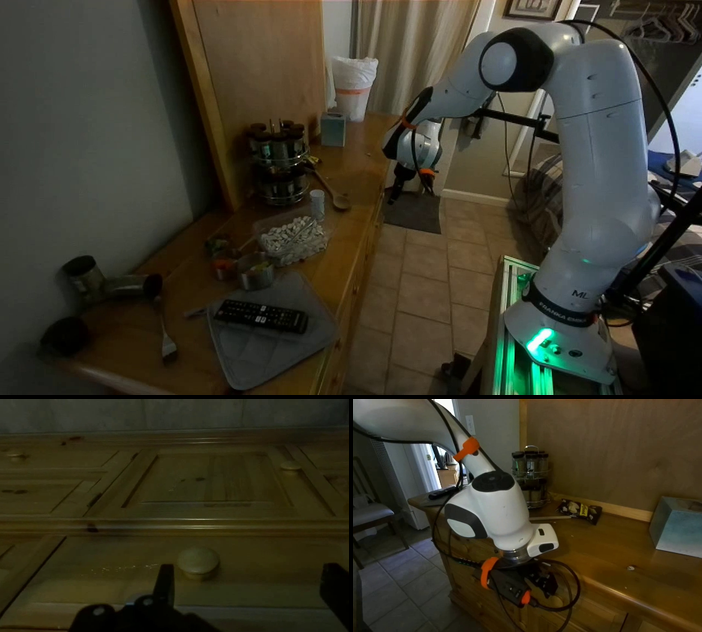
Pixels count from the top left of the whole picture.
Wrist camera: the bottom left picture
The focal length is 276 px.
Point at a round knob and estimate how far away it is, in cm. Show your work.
Position in the image: (199, 561)
Endpoints: (177, 559), (219, 566)
Size in the image = sqrt((219 - 177)^2 + (566 - 559)^2) = 43 px
True size ≈ 4.7 cm
Distance = focal length * true size / size in the image = 276 * 4.7 / 43 = 30.2 cm
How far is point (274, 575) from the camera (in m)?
0.30
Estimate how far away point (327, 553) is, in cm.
33.0
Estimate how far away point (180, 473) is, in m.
0.59
